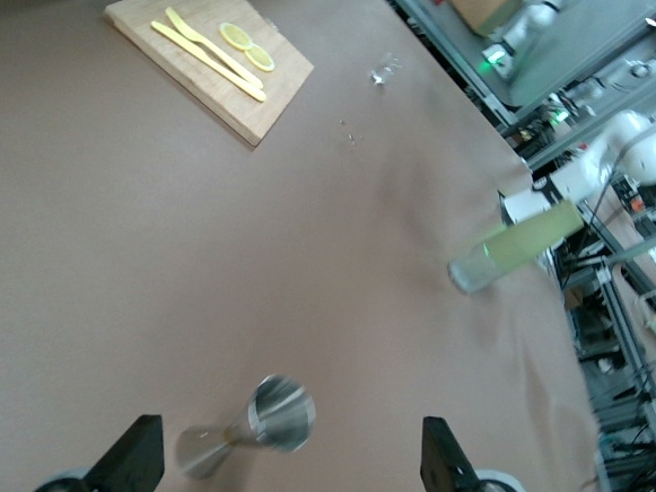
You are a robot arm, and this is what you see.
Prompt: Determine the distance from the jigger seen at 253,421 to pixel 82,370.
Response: About 5.5 inches.

